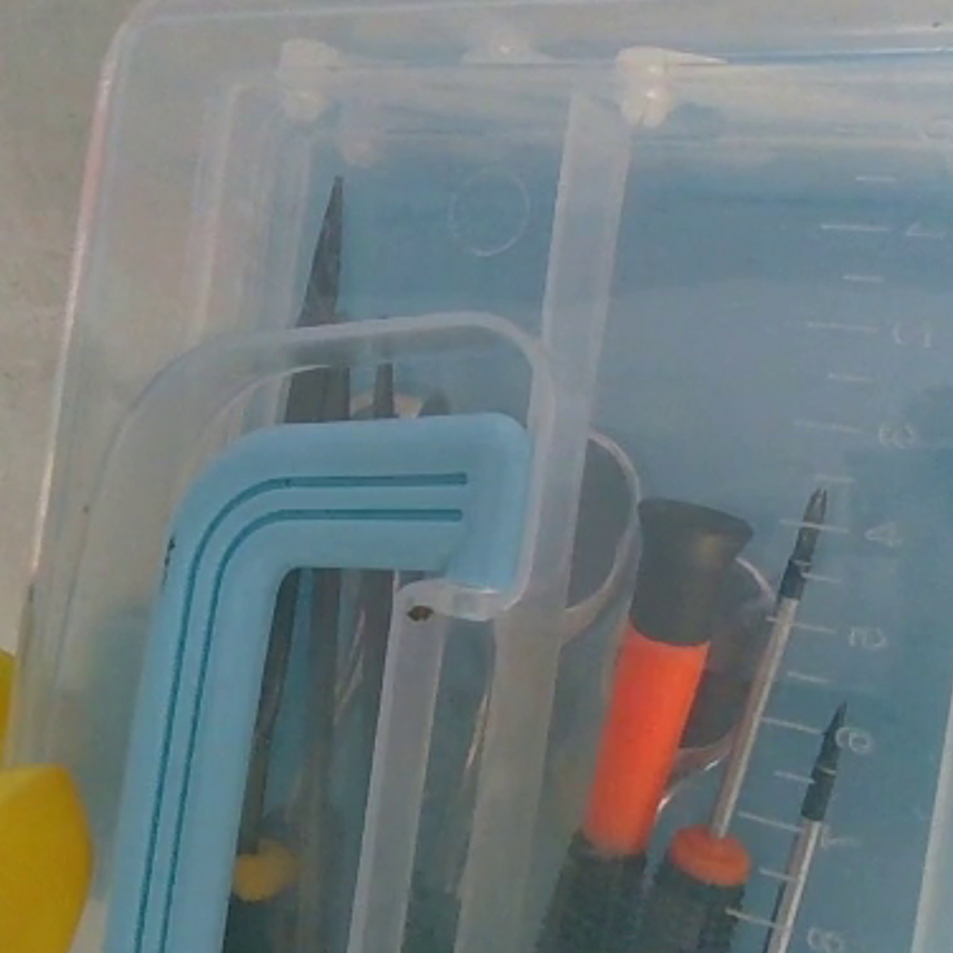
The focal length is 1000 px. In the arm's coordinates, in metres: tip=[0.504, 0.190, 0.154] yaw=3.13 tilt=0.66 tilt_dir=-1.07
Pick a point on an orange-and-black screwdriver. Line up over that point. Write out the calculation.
Orange-and-black screwdriver: at (652, 716)
Going straight down, the gripper lands at: (676, 733)
Offset right in the picture ~ -0.004 m
Offset up in the picture ~ 0.002 m
Picture right, in the arm's axes = (cos(yaw), sin(yaw)) = (cos(3.13), sin(3.13)) = (-1.000, 0.012)
Picture up, in the arm's axes = (-sin(yaw), cos(yaw)) = (-0.012, -1.000)
Move = offset right * picture right + offset up * picture up = -0.004 * (-1.000, 0.012) + 0.002 * (-0.012, -1.000) = (0.004, -0.002) m
Target = tip + move = (0.504, 0.190) + (0.004, -0.002) = (0.508, 0.188) m
Distance to move = sqrt(0.004**2 + (-0.002)**2) = 0.004 m
Lined up before the move (within 0.02 m)? 0.004 < 0.02, so yes
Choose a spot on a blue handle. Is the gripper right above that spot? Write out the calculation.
Blue handle: at (338, 495)
Going straight down, the gripper lands at: (676, 733)
Offset right in the picture ~ -0.035 m
Offset up in the picture ~ 0.033 m
Picture right, in the arm's axes = (cos(yaw), sin(yaw)) = (cos(3.13), sin(3.13)) = (-1.000, 0.012)
Picture up, in the arm's axes = (-sin(yaw), cos(yaw)) = (-0.012, -1.000)
Move = offset right * picture right + offset up * picture up = -0.035 * (-1.000, 0.012) + 0.033 * (-0.012, -1.000) = (0.035, -0.033) m
Target = tip + move = (0.504, 0.190) + (0.035, -0.033) = (0.539, 0.157) m
Distance to move = sqrt(0.035**2 + (-0.033)**2) = 0.048 m
Lined up (within 0.02 m)? 0.048 >= 0.02, so no
